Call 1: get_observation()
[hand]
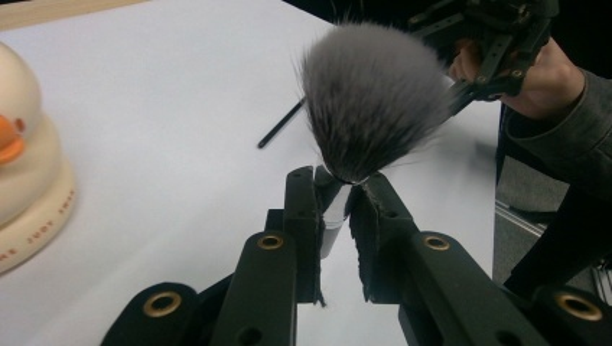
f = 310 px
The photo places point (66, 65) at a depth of 29.8 cm.
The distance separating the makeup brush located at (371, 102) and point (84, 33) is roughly 40.0 cm.
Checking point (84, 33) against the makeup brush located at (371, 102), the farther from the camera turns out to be point (84, 33).
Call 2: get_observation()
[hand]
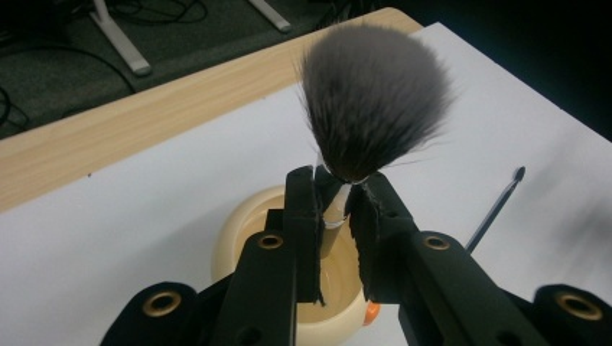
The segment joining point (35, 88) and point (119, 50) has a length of 32.8 cm.
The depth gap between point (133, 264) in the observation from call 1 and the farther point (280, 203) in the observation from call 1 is 6.1 cm.
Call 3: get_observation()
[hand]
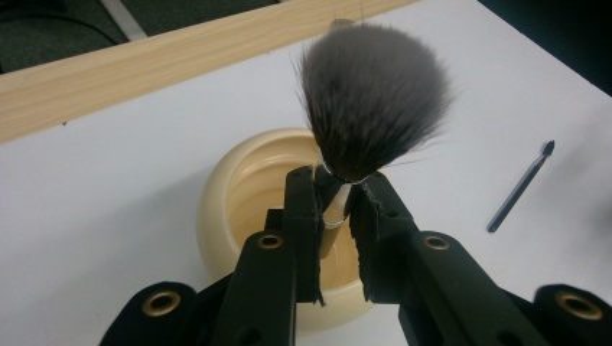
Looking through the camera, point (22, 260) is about 19.7 cm away.
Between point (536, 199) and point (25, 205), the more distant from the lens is point (536, 199).
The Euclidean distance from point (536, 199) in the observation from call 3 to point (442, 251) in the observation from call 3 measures 32.1 cm.
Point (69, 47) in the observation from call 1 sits 31.7 cm from the camera.
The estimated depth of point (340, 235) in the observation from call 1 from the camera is 24.5 cm.
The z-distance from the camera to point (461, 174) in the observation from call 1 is 34.5 cm.
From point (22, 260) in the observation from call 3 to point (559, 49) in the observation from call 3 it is 73.7 cm.
